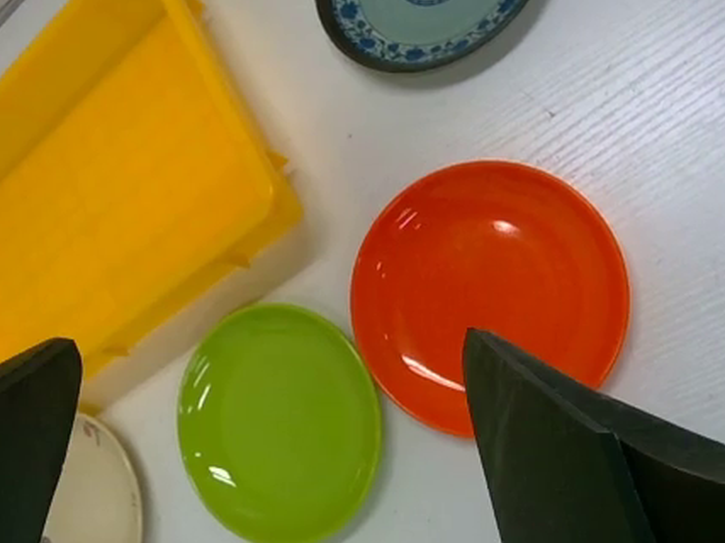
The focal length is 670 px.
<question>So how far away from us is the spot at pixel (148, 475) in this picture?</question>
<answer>47 cm</answer>
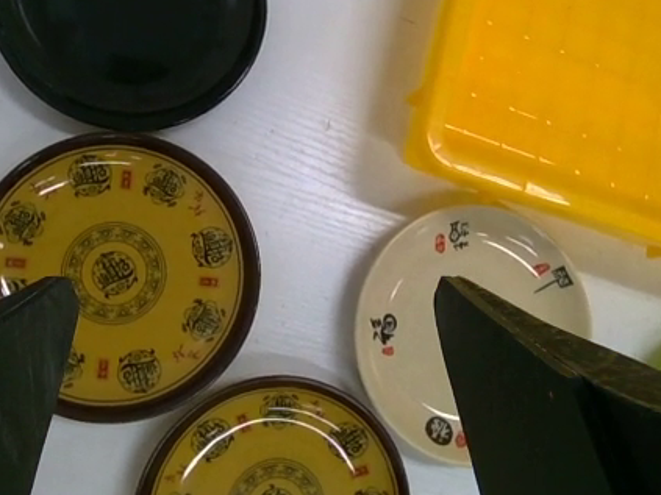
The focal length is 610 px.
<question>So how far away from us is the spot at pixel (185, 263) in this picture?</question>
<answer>33 cm</answer>
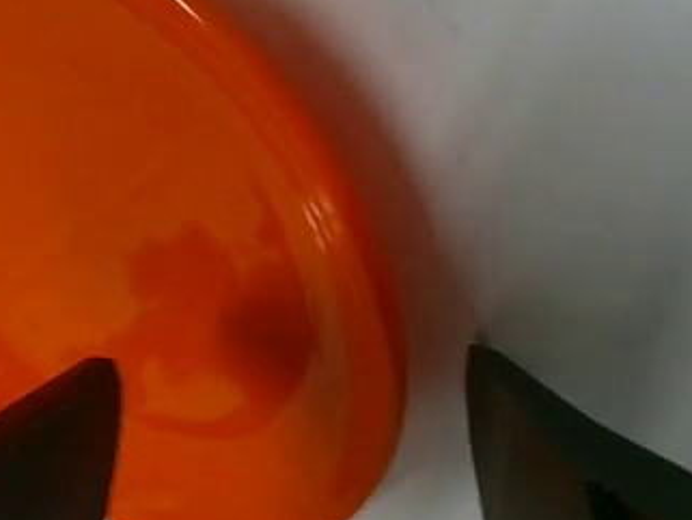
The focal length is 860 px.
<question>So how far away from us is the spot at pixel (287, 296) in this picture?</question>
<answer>15 cm</answer>
